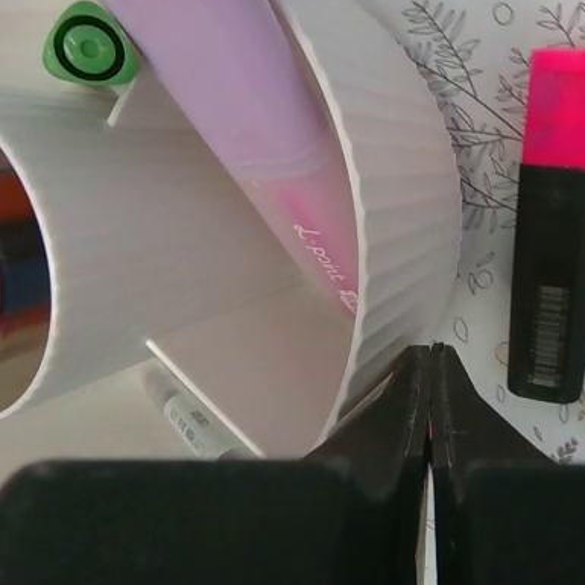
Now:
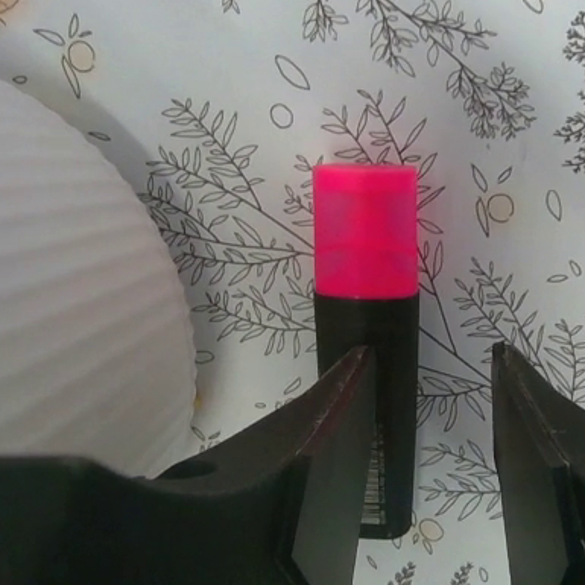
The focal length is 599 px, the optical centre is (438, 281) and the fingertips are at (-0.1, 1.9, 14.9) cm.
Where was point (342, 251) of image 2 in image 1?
[550, 126]
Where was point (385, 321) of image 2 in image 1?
[583, 192]
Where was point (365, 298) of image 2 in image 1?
[567, 167]
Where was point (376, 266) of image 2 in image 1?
[579, 141]
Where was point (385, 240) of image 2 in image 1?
out of view
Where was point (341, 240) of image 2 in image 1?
[550, 117]
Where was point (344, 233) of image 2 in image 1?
[553, 110]
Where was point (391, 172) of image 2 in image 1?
out of view
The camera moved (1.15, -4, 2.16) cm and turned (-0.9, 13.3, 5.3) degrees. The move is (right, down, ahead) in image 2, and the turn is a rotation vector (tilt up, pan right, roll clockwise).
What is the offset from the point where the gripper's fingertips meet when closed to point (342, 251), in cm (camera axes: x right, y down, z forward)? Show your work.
Match in image 1: (550, 126)
Lens distortion: small
Corrected for the turn = (550, 126) rotated by (0.9, -13.3, -5.3) degrees = (395, 115)
Shift in y = 115 - 251 = -136 px
Pixels from centre = 115 - 281 = -166 px
Depth = (focal length × move down - pixels from centre × move ahead) / shift = (599 × (-4) - (-166) × 2.16) / (-136) = (-2396 - (-358.56)) / (-136) = -2037.44 / (-136) = 15.0 cm
Right of the camera = (x - centre x) × depth / focal length = (342 - 438) × 15.0 / 599 = -2.4 cm
Down from the camera = (y - centre y) × depth / focal length = (251 - 281) × 15.0 / 599 = -0.8 cm
Offset = (right, down, depth) - fingertips = (-2.4, -0.8, 15.0) - (-0.1, 1.9, 14.9) = (-2.3, -2.7, 0.1) cm
Between the fingers? no
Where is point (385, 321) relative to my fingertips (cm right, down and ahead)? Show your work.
Match in image 1: (583, 192)
Lens distortion: small
Corrected for the turn = (583, 192) rotated by (0.9, -13.3, -5.3) degrees = (433, 178)
Shift in y = 178 - 321 = -143 px
Pixels from centre = 178 - 281 = -103 px
Depth = (focal length × move down - pixels from centre × move ahead) / shift = (599 × (-4) - (-103) × 2.16) / (-143) = (-2396 - (-222.48)) / (-143) = -2173.52 / (-143) = 15.2 cm
Right of the camera = (x - centre x) × depth / focal length = (385 - 438) × 15.2 / 599 = -1.3 cm
Down from the camera = (y - centre y) × depth / focal length = (321 - 281) × 15.2 / 599 = 1.0 cm
Offset = (right, down, depth) - fingertips = (-1.3, 1.0, 15.2) - (-0.1, 1.9, 14.9) = (-1.2, -0.9, 0.3) cm
Between the fingers? maybe
